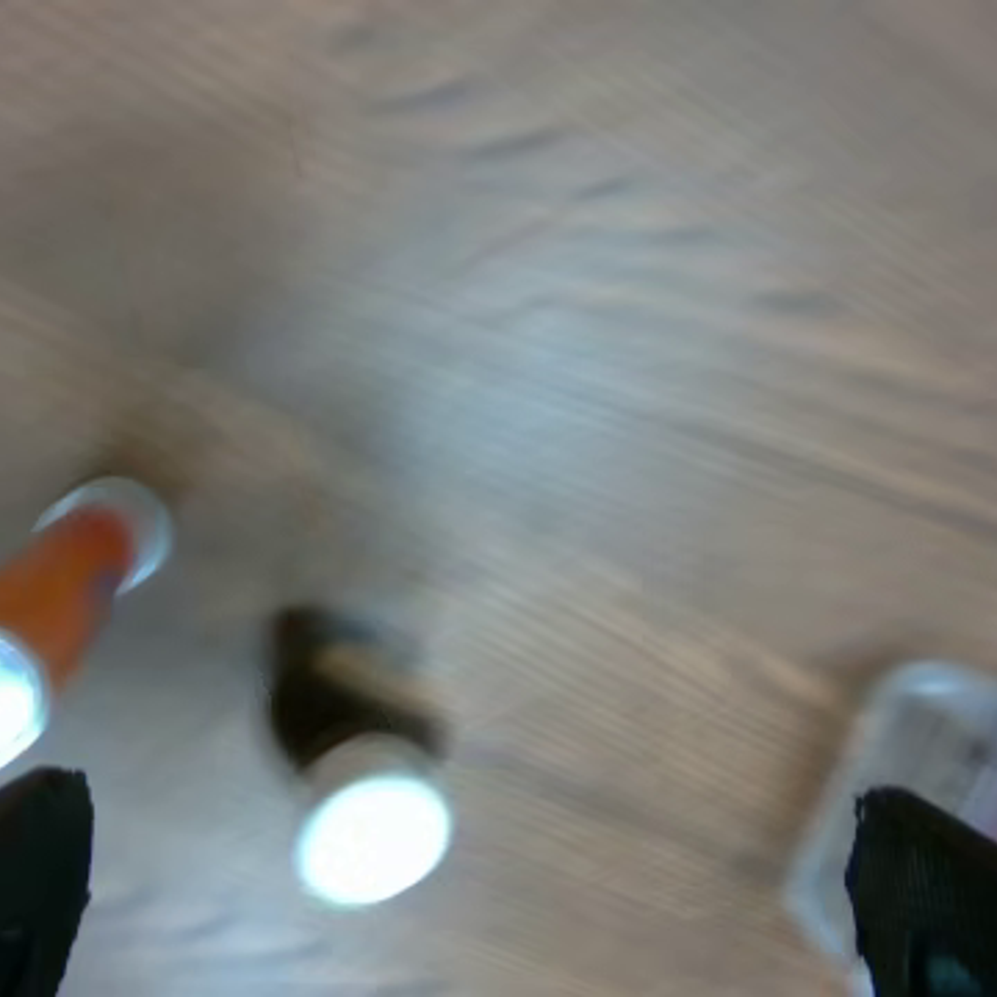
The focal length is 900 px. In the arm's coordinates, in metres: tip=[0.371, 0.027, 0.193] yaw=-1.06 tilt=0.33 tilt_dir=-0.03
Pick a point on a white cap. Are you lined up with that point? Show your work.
White cap: at (375, 834)
Going straight down, the gripper lands at: (356, 497)
Offset right in the image ~ -0.003 m
Offset up in the image ~ -0.054 m
Image right, in the arm's axes = (cos(yaw), sin(yaw)) = (cos(-1.06), sin(-1.06)) = (0.489, -0.872)
Image up, in the arm's axes = (-sin(yaw), cos(yaw)) = (0.872, 0.489)
Move = offset right * image right + offset up * image up = -0.003 * (0.489, -0.872) + (-0.054) * (0.872, 0.489) = (-0.049, -0.024) m
Target = tip + move = (0.371, 0.027) + (-0.049, -0.024) = (0.322, 0.003) m
Distance to move = sqrt((-0.049)**2 + (-0.024)**2) = 0.055 m
Lined up (within 0.02 m)? 0.055 >= 0.02, so no
